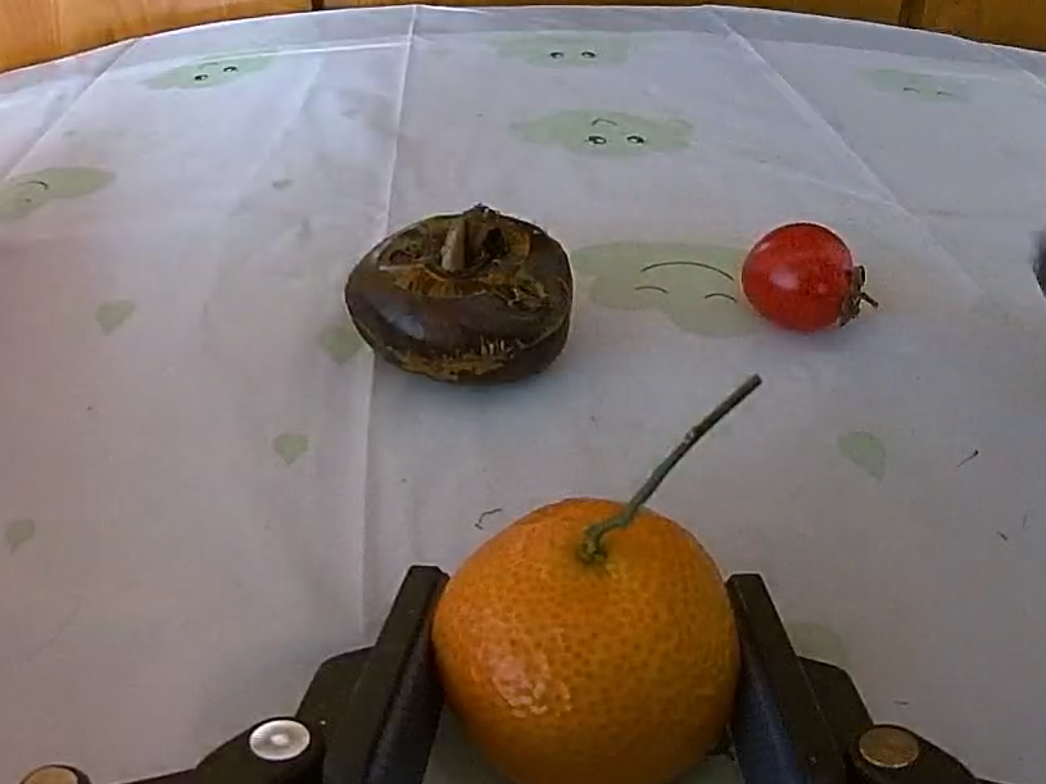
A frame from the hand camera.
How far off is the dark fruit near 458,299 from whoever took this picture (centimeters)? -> 15.6 cm.
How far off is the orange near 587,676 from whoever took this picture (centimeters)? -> 8.6 cm.
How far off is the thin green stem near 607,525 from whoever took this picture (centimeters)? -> 9.7 cm.
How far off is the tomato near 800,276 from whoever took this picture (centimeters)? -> 18.1 cm.
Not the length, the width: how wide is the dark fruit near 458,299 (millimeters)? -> 49 mm.
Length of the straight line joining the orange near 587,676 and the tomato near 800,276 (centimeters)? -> 12.3 cm.
